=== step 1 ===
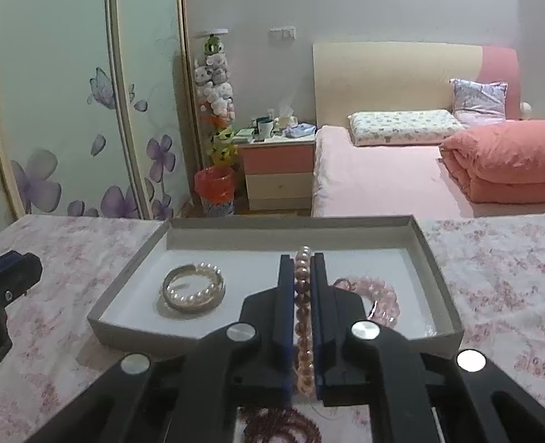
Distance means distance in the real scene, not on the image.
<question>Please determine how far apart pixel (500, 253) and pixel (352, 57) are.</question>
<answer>1.96 m</answer>
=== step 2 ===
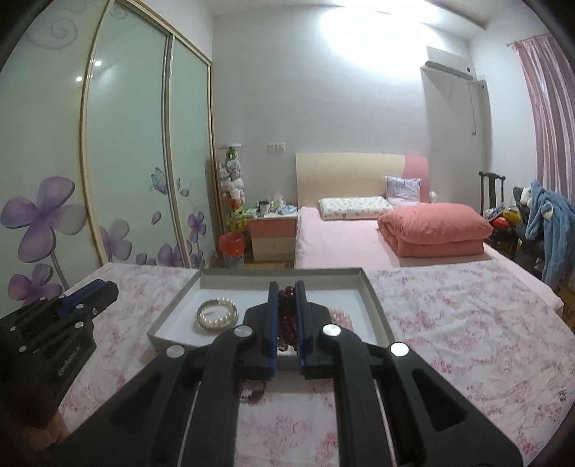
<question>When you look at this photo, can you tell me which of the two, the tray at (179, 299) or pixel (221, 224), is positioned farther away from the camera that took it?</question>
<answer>pixel (221, 224)</answer>
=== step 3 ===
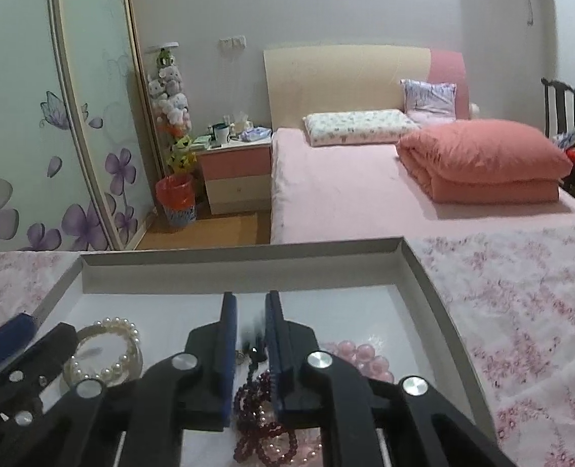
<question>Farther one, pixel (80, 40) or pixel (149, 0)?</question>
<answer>pixel (149, 0)</answer>
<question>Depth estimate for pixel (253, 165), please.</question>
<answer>1.85 m</answer>
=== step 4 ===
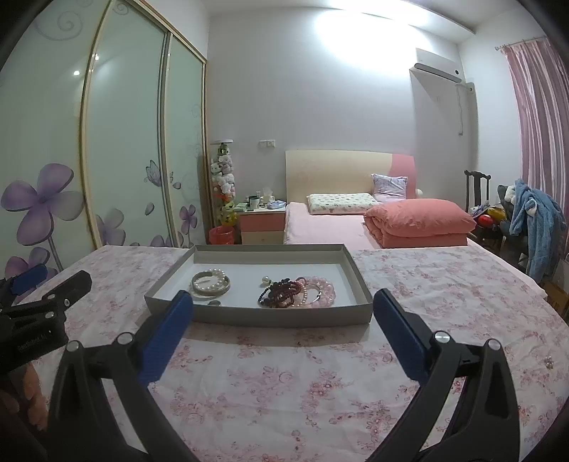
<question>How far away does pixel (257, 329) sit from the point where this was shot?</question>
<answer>0.26 m</answer>
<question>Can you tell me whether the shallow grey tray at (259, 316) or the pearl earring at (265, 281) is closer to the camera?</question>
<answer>the shallow grey tray</answer>
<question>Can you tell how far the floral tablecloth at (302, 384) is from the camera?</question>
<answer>0.18 m</answer>
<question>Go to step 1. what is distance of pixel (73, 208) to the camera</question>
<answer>1.22 m</answer>
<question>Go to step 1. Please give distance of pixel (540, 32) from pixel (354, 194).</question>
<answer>2.09 m</answer>
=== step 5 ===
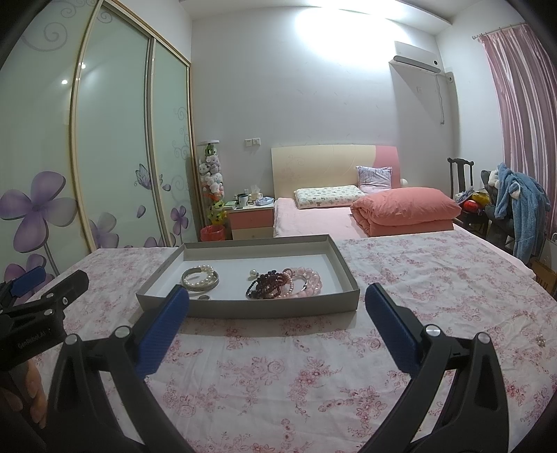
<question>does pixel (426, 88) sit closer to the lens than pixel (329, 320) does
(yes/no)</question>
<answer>no</answer>
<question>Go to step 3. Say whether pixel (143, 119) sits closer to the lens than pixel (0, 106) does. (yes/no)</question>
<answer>no</answer>
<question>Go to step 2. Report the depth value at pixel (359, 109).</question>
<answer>1.97 m</answer>
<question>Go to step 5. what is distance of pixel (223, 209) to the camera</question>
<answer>2.15 m</answer>
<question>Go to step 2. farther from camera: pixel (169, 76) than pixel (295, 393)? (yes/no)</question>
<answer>yes</answer>
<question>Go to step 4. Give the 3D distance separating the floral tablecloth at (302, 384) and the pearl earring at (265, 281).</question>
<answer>0.20 m</answer>
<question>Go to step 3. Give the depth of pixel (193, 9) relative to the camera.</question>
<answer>1.64 m</answer>
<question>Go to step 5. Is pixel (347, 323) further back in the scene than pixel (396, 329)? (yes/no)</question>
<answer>yes</answer>
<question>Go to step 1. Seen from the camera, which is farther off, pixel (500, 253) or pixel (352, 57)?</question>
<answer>pixel (352, 57)</answer>
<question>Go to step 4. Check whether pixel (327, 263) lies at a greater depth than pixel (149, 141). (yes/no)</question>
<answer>no</answer>
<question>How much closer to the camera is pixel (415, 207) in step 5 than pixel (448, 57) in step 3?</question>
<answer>0.66 m</answer>
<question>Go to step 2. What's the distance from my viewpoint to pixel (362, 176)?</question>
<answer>2.11 m</answer>
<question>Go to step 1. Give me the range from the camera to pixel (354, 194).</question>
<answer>1.28 m</answer>
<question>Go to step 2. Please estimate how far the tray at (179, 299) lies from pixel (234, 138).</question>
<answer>2.17 m</answer>
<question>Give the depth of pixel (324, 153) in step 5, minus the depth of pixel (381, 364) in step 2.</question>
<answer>2.09 m</answer>
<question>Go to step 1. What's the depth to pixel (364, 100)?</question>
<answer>2.05 m</answer>
